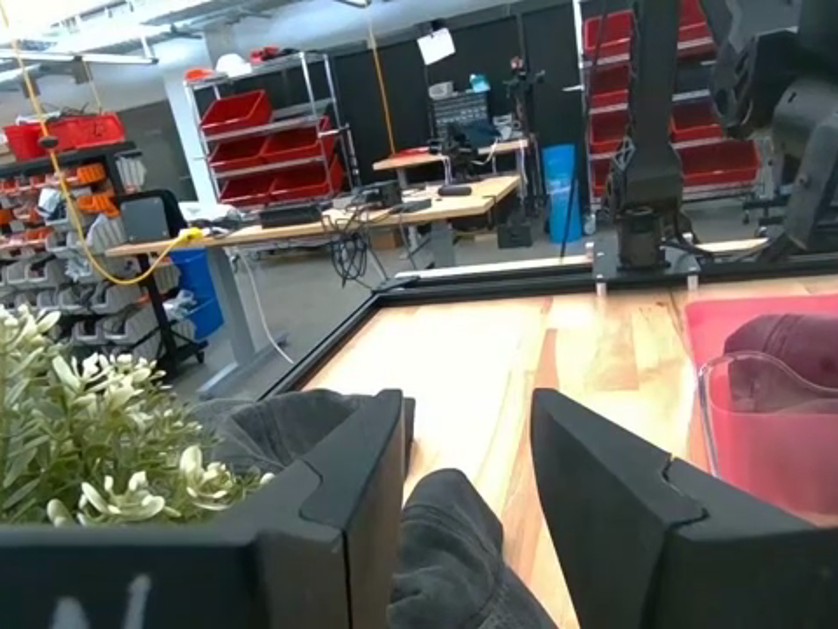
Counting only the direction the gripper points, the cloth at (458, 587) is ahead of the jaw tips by 11.3 centimetres.
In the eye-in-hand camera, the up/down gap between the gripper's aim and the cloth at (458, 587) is 15.7 centimetres down.
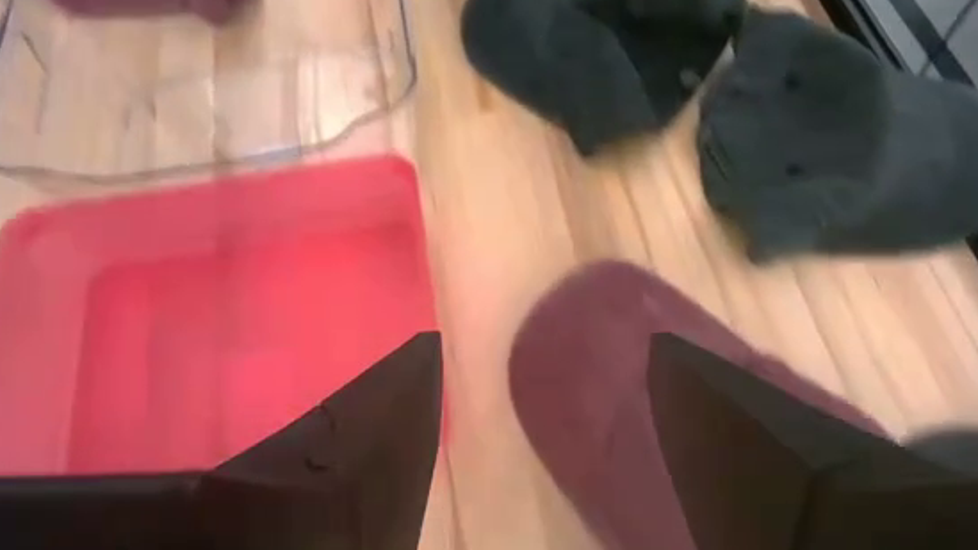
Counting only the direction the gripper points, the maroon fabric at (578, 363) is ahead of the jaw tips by 20.0 centimetres.
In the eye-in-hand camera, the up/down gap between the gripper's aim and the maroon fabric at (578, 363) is 12.2 centimetres down.
